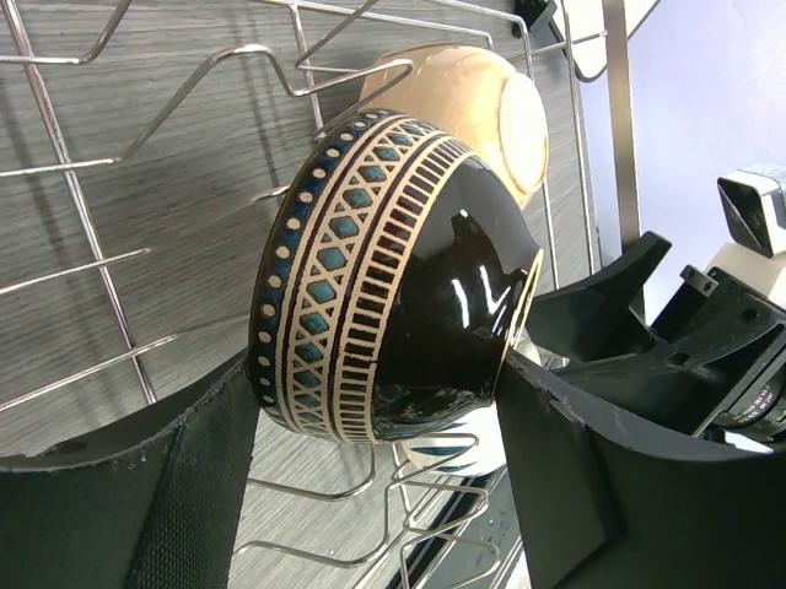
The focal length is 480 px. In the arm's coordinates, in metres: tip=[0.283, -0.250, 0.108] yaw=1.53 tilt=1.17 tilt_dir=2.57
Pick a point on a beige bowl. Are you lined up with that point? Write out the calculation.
Beige bowl: pixel (462, 88)
Spot straight below the gripper: (383, 356)
Gap right in the picture ≈ 0.049 m
Gap up in the picture ≈ 0.103 m
Picture right, in the arm's axes = (cos(yaw), sin(yaw)) = (cos(1.53), sin(1.53)) = (0.041, 0.999)
Picture up, in the arm's axes = (-sin(yaw), cos(yaw)) = (-0.999, 0.041)
Move = gap right × picture right + gap up × picture up = 0.049 × (0.041, 0.999) + 0.103 × (-0.999, 0.041) = (-0.101, 0.053) m
Target = tip + move = (0.283, -0.250) + (-0.101, 0.053) = (0.182, -0.197) m
Length of the move = √((-0.101)² + 0.053²) = 0.114 m
Lined up (within 0.02 m)? 0.114 ≥ 0.02, so no
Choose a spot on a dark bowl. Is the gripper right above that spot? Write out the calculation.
Dark bowl: pixel (399, 269)
Spot straight below the gripper: (383, 356)
Gap right in the picture ≈ -0.026 m (measured in the arm's xy plane; from this camera angle, the point appears right of the landing spot)
Gap up in the picture ≈ 0.023 m
Picture right, in the arm's axes = (cos(yaw), sin(yaw)) = (cos(1.53), sin(1.53)) = (0.041, 0.999)
Picture up, in the arm's axes = (-sin(yaw), cos(yaw)) = (-0.999, 0.041)
Move = gap right × picture right + gap up × picture up = -0.026 × (0.041, 0.999) + 0.023 × (-0.999, 0.041) = (-0.024, -0.025) m
Target = tip + move = (0.283, -0.250) + (-0.024, -0.025) = (0.259, -0.275) m
Length of the move = √((-0.024)² + (-0.025)²) = 0.035 m
Lined up (within 0.02 m)? 0.035 ≥ 0.02, so no
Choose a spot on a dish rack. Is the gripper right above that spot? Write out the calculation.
Dish rack: pixel (413, 490)
Spot straight below the gripper: (383, 356)
Gap right in the picture ≈ 0.151 m
Gap up in the picture ≈ -0.105 m
Picture right, in the arm's axes = (cos(yaw), sin(yaw)) = (cos(1.53), sin(1.53)) = (0.041, 0.999)
Picture up, in the arm's axes = (-sin(yaw), cos(yaw)) = (-0.999, 0.041)
Move = gap right × picture right + gap up × picture up = 0.151 × (0.041, 0.999) + (-0.105) × (-0.999, 0.041) = (0.111, 0.147) m
Target = tip + move = (0.283, -0.250) + (0.111, 0.147) = (0.394, -0.103) m
Length of the move = √(0.111² + 0.147²) = 0.184 m
Lined up (within 0.02 m)? 0.184 ≥ 0.02, so no
